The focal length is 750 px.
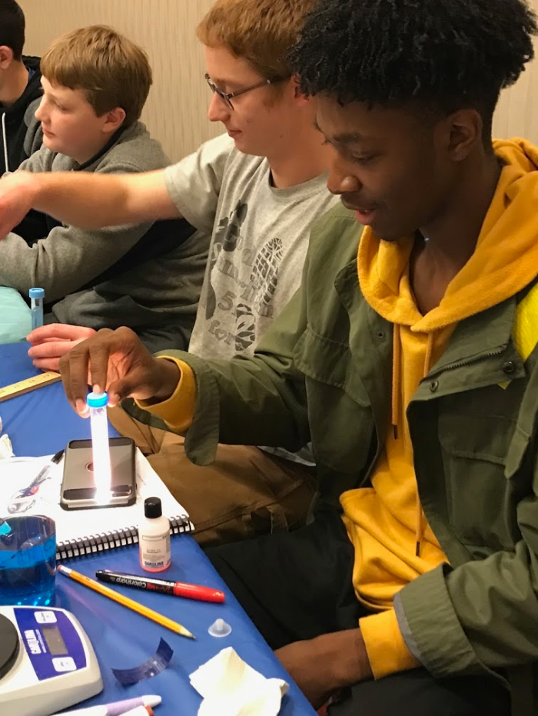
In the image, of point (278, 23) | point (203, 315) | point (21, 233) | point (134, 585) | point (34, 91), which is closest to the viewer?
point (134, 585)

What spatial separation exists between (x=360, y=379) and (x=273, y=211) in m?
0.54

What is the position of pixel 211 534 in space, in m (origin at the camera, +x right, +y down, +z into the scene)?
(-0.09, 0.29, 1.22)

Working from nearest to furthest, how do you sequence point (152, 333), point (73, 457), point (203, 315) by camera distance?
point (73, 457)
point (203, 315)
point (152, 333)

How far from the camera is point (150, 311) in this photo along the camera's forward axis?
1.95 m

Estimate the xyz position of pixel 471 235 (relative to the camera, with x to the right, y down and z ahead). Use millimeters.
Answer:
(260, -157, 962)

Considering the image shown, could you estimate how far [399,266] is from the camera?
105 cm

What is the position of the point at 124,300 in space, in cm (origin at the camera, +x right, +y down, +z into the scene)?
(-37, -15, 193)

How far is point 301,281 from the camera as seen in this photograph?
1.29m

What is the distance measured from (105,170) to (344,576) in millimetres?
1328

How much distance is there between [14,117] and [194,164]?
1.60 meters

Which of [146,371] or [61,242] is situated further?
[61,242]

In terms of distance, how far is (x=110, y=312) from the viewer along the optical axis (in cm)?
194

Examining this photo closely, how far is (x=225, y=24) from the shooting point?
136cm

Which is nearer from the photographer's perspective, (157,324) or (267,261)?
(267,261)

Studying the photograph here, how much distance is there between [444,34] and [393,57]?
0.19 ft

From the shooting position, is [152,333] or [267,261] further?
[152,333]

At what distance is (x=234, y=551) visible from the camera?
1.13 m

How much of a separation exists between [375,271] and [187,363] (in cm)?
31

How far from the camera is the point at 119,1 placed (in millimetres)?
3123

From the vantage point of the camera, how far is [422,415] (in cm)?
98

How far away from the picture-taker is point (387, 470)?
111cm

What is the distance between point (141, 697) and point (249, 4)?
116cm
